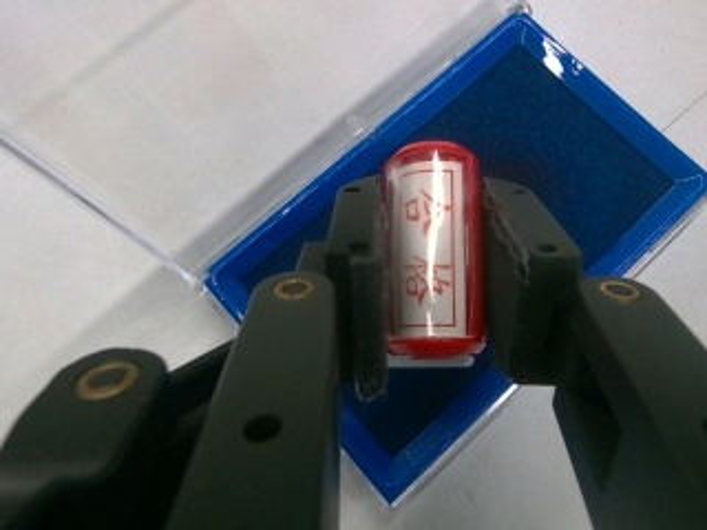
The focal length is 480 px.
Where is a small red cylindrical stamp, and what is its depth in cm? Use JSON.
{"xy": [431, 182], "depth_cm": 10.4}
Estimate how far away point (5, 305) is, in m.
0.153
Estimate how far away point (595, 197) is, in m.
0.143
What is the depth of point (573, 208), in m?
0.143
